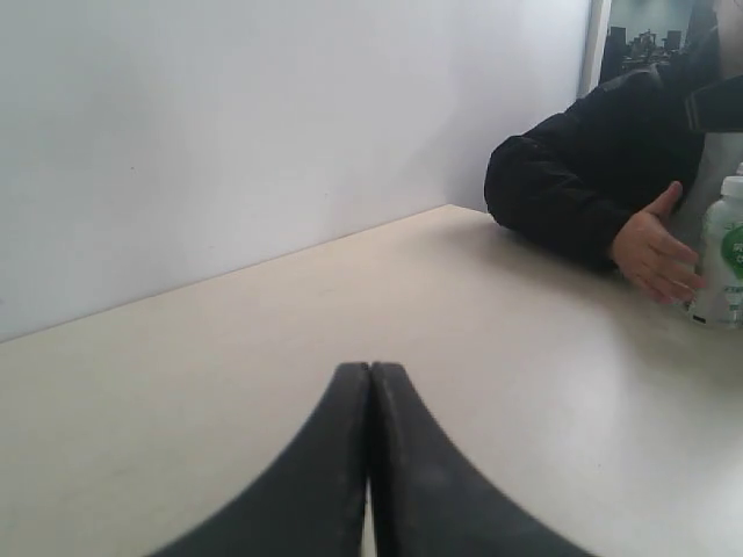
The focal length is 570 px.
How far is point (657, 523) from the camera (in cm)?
38.0
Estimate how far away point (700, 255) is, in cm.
61.3
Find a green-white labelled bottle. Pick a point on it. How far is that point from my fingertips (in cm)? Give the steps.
Where the fingertips would meet: pixel (377, 404), depth ≈ 12.0 cm
Green-white labelled bottle: pixel (722, 257), depth ≈ 59.6 cm
Ahead = object depth - fingertip depth = 59.6 - 12.0 = 47.6 cm
Right of the fingertips ≈ 36.3 cm
Down from the fingertips ≈ -2.7 cm
Distance = √(ahead² + right² + down²) = √(47.6² + 36.3² + (-2.7)²) = 59.9 cm
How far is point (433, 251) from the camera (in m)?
0.866
